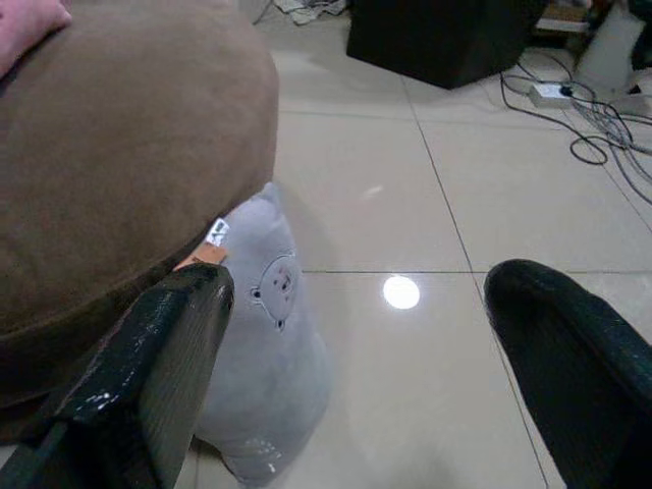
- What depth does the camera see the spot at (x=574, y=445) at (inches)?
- approx. 2.8 inches
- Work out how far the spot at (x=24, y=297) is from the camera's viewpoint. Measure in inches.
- approx. 15.2 inches
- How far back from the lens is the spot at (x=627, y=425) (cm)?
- approx. 6.0 centimeters
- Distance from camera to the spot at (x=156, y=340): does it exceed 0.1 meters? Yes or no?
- no
